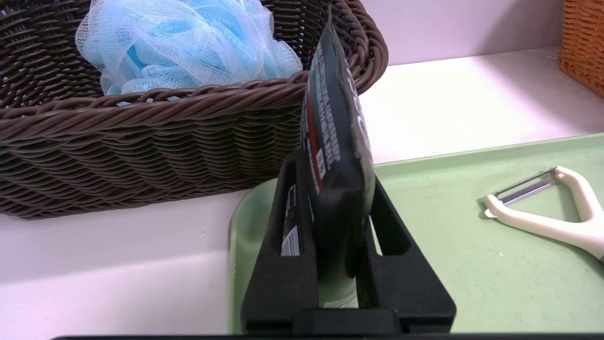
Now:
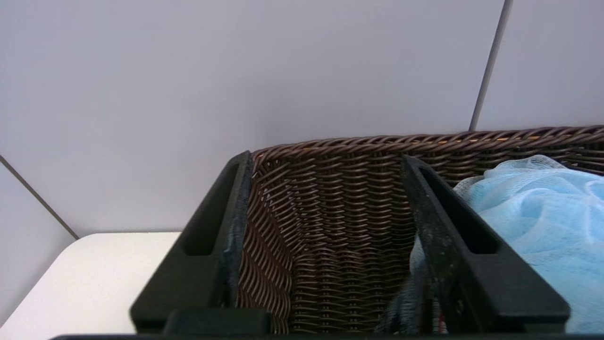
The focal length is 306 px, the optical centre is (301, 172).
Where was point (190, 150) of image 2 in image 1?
out of view
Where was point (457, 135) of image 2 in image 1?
out of view
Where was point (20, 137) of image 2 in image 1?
out of view
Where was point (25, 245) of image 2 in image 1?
out of view
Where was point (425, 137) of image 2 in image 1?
out of view
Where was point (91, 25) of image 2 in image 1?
out of view
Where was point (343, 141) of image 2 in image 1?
out of view
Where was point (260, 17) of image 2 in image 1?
out of view
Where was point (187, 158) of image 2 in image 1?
out of view
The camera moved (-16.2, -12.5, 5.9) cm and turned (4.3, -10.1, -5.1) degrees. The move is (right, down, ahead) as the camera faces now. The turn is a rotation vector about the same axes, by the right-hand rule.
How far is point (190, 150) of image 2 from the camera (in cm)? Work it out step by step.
In image 1: out of view, so can't triangulate
Depth ≈ 25.5 cm
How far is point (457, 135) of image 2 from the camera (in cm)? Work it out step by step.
In image 1: out of view, so can't triangulate
Depth ≈ 22.2 cm
